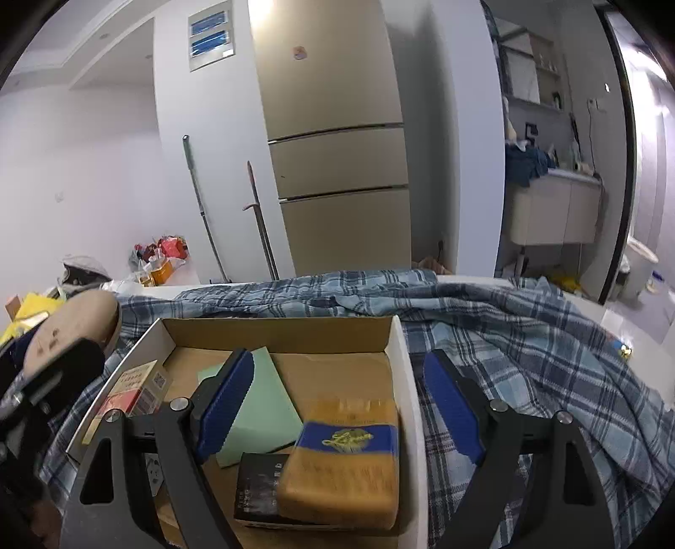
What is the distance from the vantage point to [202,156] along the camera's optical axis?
134.4 centimetres

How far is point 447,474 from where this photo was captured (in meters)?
0.116

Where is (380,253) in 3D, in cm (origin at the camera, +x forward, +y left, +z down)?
(108.9, -18.7, -12.2)

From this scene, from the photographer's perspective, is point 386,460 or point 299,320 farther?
point 299,320

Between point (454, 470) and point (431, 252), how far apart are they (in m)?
1.502

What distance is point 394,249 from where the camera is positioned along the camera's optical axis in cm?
107.5

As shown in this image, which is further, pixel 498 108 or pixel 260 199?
pixel 260 199

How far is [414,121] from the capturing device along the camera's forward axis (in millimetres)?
1201

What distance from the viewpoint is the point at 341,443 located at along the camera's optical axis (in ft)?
0.377

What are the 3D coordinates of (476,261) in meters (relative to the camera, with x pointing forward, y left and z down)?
(1.155, -0.696, -0.105)

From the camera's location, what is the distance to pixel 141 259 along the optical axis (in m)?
2.260

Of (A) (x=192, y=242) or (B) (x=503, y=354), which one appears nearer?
(B) (x=503, y=354)

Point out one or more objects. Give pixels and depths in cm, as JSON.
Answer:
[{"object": "cardboard box", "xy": [279, 334], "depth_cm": 21.9}]

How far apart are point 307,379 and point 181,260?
2.965 metres

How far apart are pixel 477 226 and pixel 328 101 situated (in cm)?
84.2

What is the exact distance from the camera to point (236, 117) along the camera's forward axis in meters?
1.227

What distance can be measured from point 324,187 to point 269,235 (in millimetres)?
629

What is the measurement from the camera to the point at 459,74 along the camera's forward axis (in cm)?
72.5
